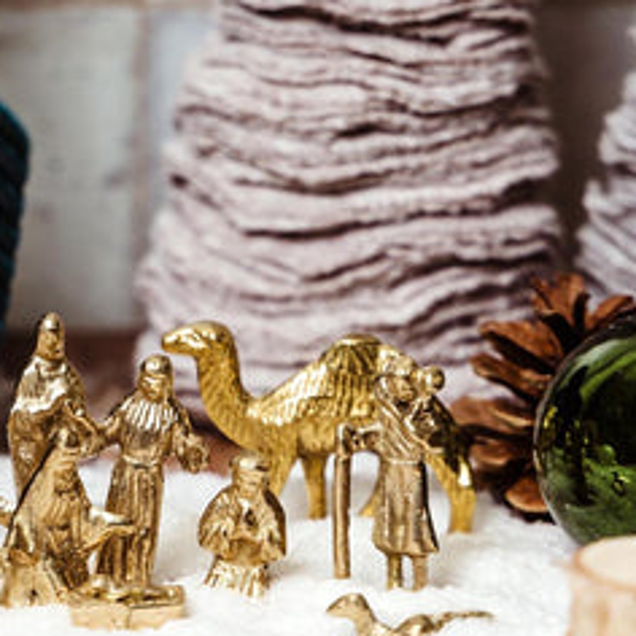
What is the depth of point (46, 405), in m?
0.64
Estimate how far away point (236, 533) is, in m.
0.63
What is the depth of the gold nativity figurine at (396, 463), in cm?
63.9
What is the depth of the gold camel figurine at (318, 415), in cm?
69.0
